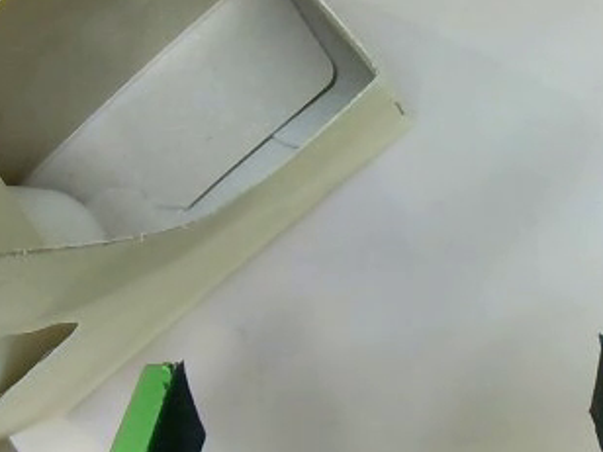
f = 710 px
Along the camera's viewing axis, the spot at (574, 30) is 22.9 cm out.
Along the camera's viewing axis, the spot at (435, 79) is 24.0 cm out.
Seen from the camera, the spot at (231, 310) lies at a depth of 25.7 cm.
